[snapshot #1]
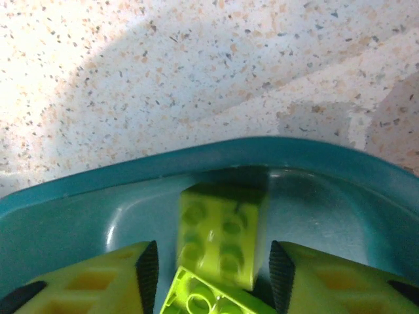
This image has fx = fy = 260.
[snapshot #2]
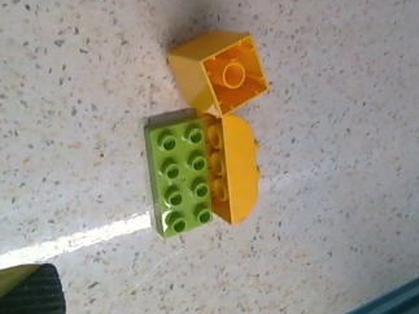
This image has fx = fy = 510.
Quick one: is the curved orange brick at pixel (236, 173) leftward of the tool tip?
yep

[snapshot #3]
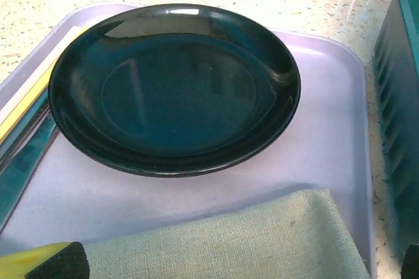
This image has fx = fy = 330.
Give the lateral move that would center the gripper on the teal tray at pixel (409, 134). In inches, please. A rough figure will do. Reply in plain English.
For the fingers to line up with the teal tray at pixel (409, 134), the hand should shift 3 inches to the right.

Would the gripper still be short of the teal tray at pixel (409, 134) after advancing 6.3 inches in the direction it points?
nope

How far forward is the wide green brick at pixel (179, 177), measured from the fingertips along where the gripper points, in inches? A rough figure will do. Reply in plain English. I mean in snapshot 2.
The along-axis distance from the fingertips to the wide green brick at pixel (179, 177) works out to 6 inches.

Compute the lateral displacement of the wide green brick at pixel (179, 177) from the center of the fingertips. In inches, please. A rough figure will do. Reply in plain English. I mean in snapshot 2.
Centering the tool tip on the wide green brick at pixel (179, 177) calls for a sideways translation of 2 inches to the left.

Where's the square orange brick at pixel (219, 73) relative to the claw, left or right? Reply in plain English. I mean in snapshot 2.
Compared with the jaws, the square orange brick at pixel (219, 73) is off to the left.

